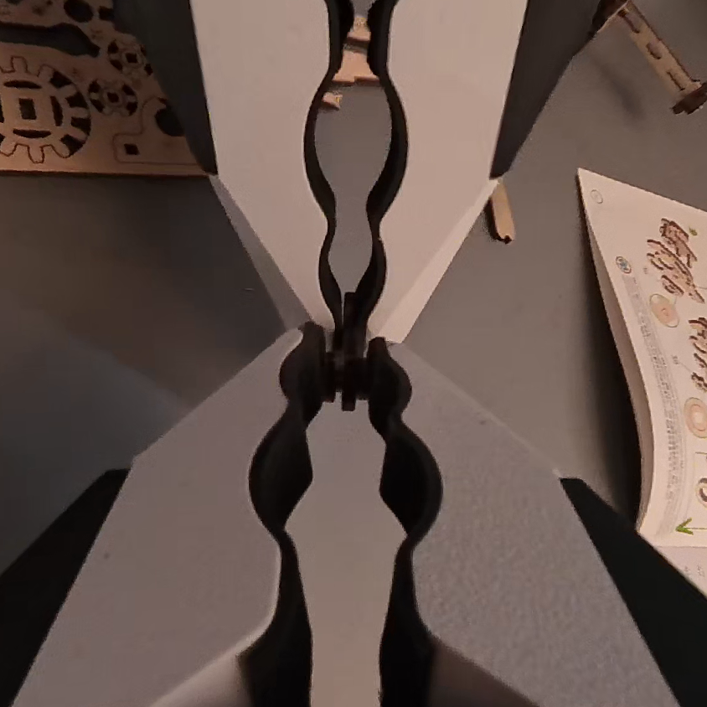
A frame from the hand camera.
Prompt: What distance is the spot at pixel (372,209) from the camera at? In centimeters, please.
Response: 15.0 cm, roughly.

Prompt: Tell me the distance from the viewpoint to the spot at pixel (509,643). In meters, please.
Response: Estimated at 0.069 m.

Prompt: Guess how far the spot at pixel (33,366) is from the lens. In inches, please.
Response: Maybe 6.3 in.

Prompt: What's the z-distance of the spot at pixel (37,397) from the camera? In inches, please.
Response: Approximately 6.3 in.

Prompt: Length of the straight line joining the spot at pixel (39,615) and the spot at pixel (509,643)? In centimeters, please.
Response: Around 5.1 cm.

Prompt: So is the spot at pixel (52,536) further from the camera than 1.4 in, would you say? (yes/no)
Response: yes

